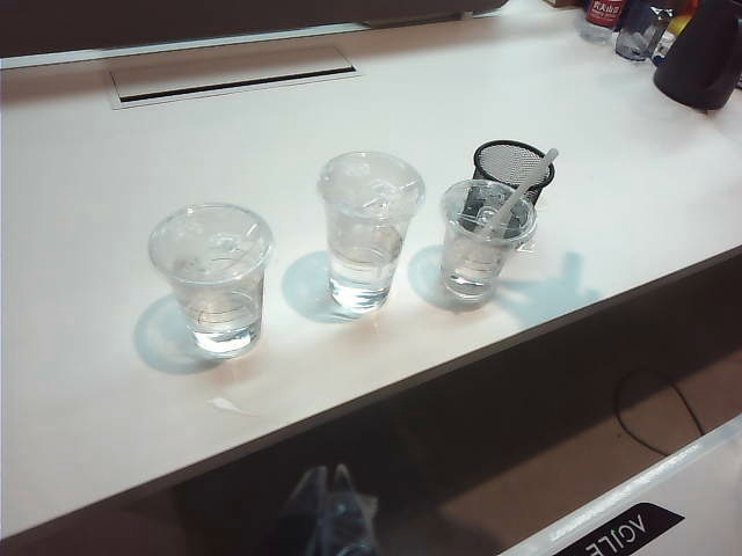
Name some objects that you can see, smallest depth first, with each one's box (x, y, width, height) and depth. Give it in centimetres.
clear glass: [148, 204, 126, 154]; 42.3 cm
clear glass: [319, 152, 105, 162]; 46.2 cm
clear glass: [441, 180, 96, 122]; 52.5 cm
black mesh pen holder: [473, 140, 82, 65]; 61.0 cm
black pitcher: [654, 0, 88, 109]; 91.6 cm
clear glass: [616, 0, 56, 61]; 103.3 cm

